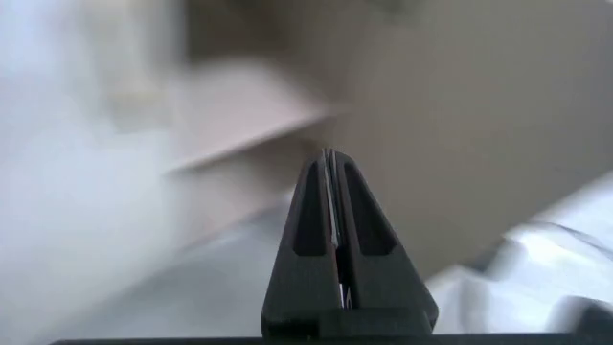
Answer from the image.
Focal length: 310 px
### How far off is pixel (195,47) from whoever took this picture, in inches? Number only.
26

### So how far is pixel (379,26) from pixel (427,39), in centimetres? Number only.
9

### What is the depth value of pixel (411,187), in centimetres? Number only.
65

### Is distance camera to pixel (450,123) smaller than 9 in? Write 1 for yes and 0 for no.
0

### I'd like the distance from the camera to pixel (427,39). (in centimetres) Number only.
49

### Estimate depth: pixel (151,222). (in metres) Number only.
0.52

